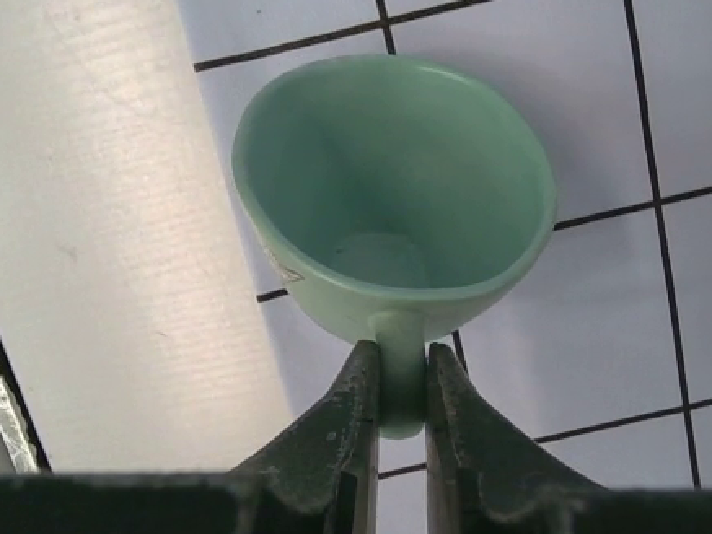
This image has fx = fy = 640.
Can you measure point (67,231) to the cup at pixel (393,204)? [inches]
5.0 in.
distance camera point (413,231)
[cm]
19.3 cm.
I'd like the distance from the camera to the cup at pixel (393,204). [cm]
19.3 cm.
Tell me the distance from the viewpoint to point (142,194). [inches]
9.4 in.
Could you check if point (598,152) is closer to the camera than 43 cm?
Yes.
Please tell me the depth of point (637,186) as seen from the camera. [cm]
22.2 cm.
